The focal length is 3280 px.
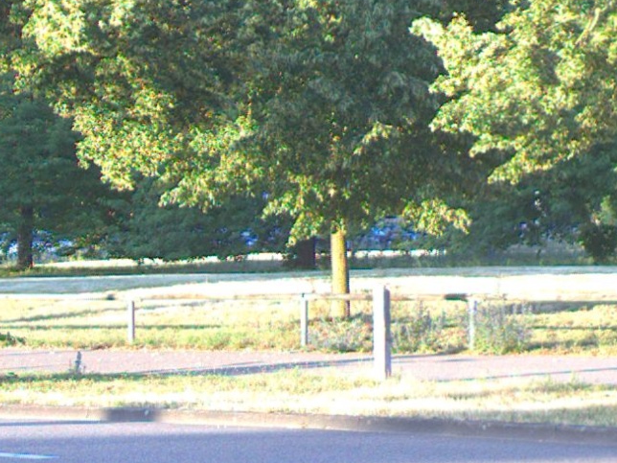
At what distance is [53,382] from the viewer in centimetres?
3260

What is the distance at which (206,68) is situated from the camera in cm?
3344

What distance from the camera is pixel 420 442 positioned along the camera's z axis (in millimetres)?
25202

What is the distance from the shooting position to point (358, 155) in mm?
38667

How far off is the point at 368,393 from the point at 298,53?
8260 millimetres

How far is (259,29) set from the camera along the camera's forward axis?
33528 mm

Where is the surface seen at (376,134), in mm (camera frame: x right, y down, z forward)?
(781, -1118, 38192)

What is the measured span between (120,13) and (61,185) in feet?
151

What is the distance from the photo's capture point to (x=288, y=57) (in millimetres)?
33626

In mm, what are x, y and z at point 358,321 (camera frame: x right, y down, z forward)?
(616, 1105, 40542)

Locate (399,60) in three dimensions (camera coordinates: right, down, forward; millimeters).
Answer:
(1040, -1952, 38001)

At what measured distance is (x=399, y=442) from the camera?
25.2 m

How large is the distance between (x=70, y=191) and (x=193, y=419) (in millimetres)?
49907

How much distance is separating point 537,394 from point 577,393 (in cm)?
41

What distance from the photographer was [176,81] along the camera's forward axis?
33.7m

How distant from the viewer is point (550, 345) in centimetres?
3663
